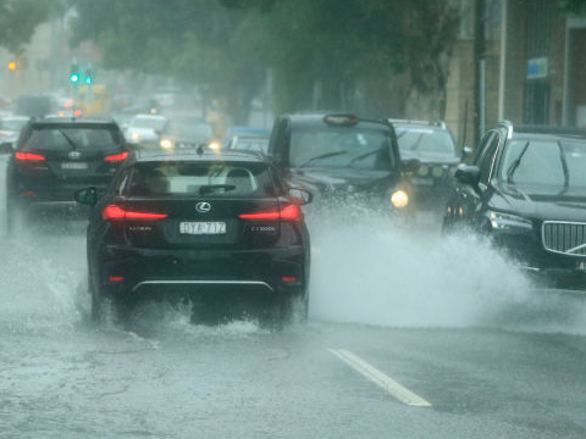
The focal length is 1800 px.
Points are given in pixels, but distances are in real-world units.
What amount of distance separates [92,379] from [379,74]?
161 feet

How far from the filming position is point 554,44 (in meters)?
48.8

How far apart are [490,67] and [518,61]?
6.46 metres

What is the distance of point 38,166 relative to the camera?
2802 cm

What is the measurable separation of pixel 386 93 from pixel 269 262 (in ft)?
183

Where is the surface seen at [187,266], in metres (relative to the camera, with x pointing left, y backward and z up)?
(0.87, -14.94, -0.39)

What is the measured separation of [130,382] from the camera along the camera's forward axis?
1195 cm

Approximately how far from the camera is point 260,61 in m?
79.6

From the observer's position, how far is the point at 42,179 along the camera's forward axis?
27944 millimetres

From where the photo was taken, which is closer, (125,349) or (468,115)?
(125,349)

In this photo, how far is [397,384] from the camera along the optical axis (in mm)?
12145

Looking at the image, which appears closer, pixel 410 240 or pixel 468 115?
pixel 410 240

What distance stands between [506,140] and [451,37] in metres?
27.5

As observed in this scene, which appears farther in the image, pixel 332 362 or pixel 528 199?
pixel 528 199

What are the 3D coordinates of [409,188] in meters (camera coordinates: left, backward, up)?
(-1.57, -24.57, 0.42)

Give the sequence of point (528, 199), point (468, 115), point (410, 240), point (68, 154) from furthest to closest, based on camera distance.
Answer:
1. point (468, 115)
2. point (68, 154)
3. point (410, 240)
4. point (528, 199)

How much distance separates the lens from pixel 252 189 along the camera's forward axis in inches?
601

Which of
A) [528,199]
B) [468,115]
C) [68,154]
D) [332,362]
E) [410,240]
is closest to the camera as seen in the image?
[332,362]

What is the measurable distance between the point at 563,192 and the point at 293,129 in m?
7.34

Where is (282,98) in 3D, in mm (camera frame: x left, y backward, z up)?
(424, -73159, 4911)

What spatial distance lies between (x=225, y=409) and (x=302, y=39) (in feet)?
168

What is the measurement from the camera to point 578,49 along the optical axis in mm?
47197

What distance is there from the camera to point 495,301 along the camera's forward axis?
17.1 meters
